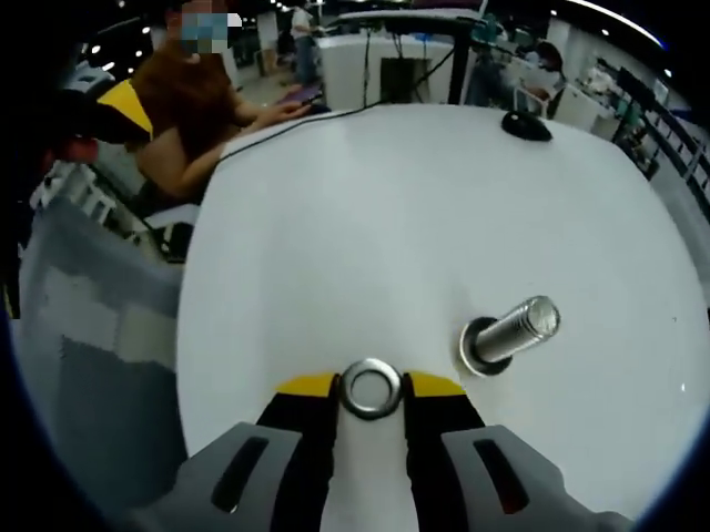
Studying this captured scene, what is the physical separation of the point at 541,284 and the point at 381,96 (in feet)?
6.607

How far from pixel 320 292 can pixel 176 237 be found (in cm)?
49.1

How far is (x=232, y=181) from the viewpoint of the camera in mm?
229

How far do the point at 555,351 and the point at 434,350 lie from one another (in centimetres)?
9.5

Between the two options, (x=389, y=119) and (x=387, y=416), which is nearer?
(x=387, y=416)

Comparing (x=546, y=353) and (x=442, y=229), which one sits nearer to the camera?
(x=546, y=353)

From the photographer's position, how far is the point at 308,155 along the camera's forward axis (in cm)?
23.8

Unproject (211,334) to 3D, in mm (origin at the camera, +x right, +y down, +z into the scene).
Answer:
(-110, 46, 141)

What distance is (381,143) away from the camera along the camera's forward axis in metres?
0.241

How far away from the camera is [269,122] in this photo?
1.264ft

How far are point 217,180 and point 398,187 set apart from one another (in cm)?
21.7

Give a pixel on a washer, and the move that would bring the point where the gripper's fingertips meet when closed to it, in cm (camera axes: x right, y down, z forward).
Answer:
(372, 386), offset (0.1, 0.4, -0.4)

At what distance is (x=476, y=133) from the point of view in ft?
0.847

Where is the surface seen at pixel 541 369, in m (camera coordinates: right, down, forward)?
(0.120, 0.066, 0.113)

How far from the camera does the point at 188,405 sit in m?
0.113

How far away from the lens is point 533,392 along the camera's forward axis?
107 mm

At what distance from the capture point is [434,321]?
13.9 centimetres

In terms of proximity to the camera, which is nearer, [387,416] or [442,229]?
[387,416]
